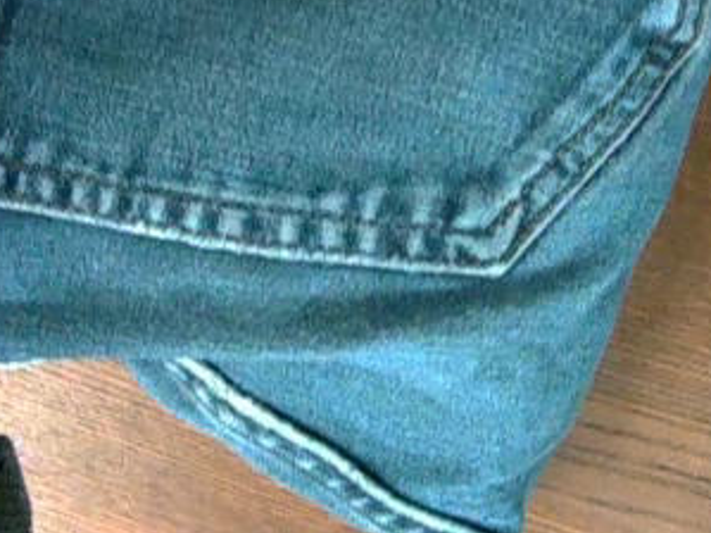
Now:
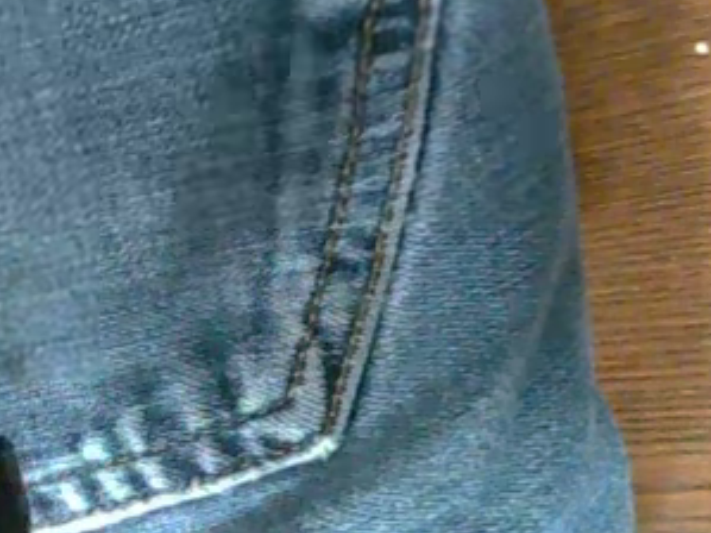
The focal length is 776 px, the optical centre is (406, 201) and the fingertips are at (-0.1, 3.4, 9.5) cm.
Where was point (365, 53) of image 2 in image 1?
[645, 59]
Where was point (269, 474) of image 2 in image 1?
[448, 273]
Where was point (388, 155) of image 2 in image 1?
[622, 120]
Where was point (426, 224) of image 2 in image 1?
[619, 170]
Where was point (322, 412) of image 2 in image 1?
[505, 248]
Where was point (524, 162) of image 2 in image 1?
[669, 166]
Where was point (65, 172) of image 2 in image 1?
[442, 17]
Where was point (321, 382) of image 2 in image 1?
[513, 230]
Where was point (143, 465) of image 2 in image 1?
[364, 229]
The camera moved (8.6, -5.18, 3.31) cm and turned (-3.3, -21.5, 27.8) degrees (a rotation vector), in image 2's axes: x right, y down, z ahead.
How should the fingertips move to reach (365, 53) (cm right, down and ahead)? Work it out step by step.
In image 1: (645, 59)
Lens distortion: small
With the camera's turn undone = (645, 59) rotated by (3.3, 21.5, -27.8) degrees = (882, -214)
Shift in x = 882 - 365 = 517 px
Pixels from centre = 882 - 406 = 476 px
Depth = (focal length * move right - pixels from centre * move ahead) / shift = (776 * 8.6 - 476 * 3.31) / 517 = (6673.6 - 1575.56) / 517 = 5098.04 / 517 = 9.9 cm
Right of the camera = (x - centre x) * depth / focal length = (365 - 406) * 9.9 / 776 = -0.5 cm
Down from the camera = (y - centre y) * depth / focal length = (53 - 201) * 9.9 / 776 = -1.9 cm
From the fingertips = (right, down, depth) - fingertips = (-0.5, -1.9, 9.9) - (-0.1, 3.4, 9.5) = (-0.4, -5.3, 0.4) cm
If I closed now, would that point be between the fingertips? no
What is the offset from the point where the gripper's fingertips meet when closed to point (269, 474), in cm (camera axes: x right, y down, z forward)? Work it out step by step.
In image 1: (448, 273)
Lens distortion: small
With the camera's turn undone = (448, 273) rotated by (3.3, 21.5, -27.8) degrees = (770, 129)
Shift in x = 770 - 269 = 501 px
Pixels from centre = 770 - 406 = 364 px
Depth = (focal length * move right - pixels from centre * move ahead) / shift = (776 * 8.6 - 364 * 3.31) / 501 = (6673.6 - 1204.84) / 501 = 5468.76 / 501 = 10.9 cm
Right of the camera = (x - centre x) * depth / focal length = (269 - 406) * 10.9 / 776 = -1.9 cm
Down from the camera = (y - centre y) * depth / focal length = (474 - 201) * 10.9 / 776 = 3.8 cm
From the fingertips = (right, down, depth) - fingertips = (-1.9, 3.8, 10.9) - (-0.1, 3.4, 9.5) = (-1.8, 0.4, 1.4) cm
If I closed now, would that point be between the fingertips? maybe
